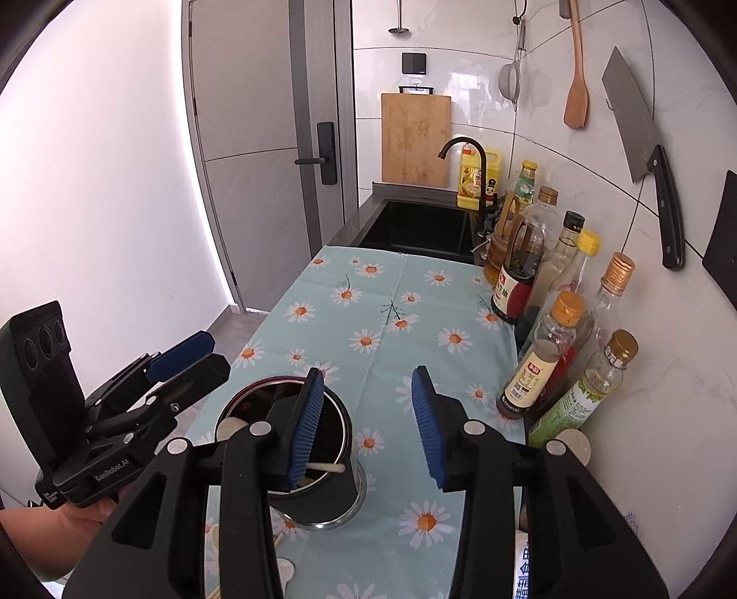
Query: Which would the camera see as farther away: point [440, 237] or point [285, 215]? Tell me briefly.
Result: Point [285, 215].
Query: What distance is there between point [201, 148] and point [429, 395]? Tell me briefly.
Result: I get 1641 mm.
Query: What's the range from the camera to point [201, 148]? Tell me briefly.
Result: Close to 1154 mm.
Query: How far into the scene is point [429, 395], counting from the camera? Tell me briefly.
Result: Around 99 mm.
